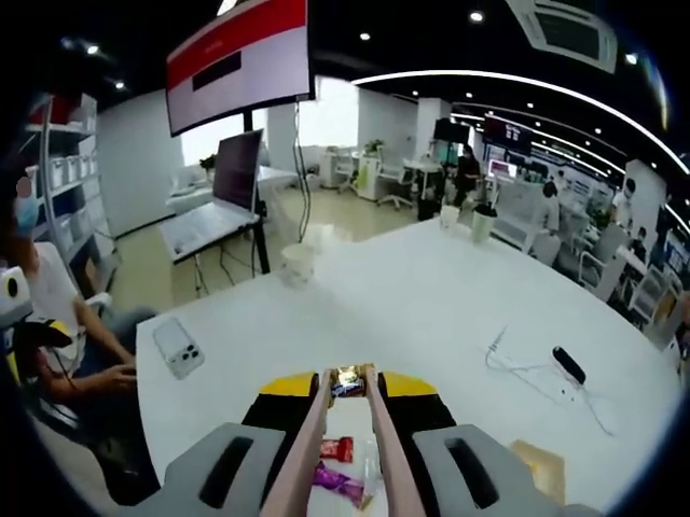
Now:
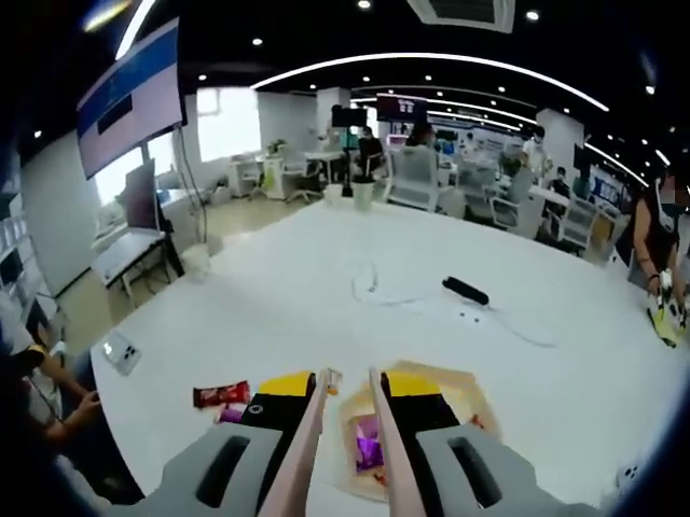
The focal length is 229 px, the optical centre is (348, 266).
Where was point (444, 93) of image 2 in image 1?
[542, 123]
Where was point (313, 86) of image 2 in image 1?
[415, 93]
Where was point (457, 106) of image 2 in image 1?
[554, 140]
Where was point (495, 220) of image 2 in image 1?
[580, 276]
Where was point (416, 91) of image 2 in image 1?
[515, 116]
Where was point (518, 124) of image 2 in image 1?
[606, 170]
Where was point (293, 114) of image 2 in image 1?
[393, 117]
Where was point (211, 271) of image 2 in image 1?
[313, 280]
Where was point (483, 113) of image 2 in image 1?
[576, 152]
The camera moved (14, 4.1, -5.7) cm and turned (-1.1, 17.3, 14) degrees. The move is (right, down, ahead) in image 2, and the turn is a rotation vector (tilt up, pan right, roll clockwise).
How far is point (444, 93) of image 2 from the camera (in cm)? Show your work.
Same point in image 1: (542, 123)
Lens distortion: too large to triangulate
Depth by eye ≈ 407.0 cm
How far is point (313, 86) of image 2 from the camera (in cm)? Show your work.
Same point in image 1: (415, 93)
Lens distortion: too large to triangulate
Depth by eye ≈ 464.9 cm
